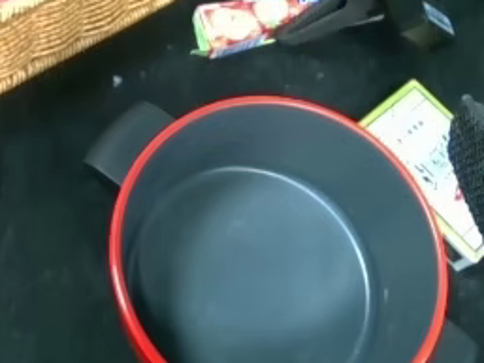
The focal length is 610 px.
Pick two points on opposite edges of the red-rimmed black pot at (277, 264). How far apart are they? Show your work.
True span ≈ 14.3 cm
Opposite edges: (109, 270), (444, 261)
Apparent span = √((444 - 109)² + (270 - 261)²) = 335 px
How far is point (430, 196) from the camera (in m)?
0.331
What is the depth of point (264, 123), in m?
0.301
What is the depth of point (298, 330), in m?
0.309
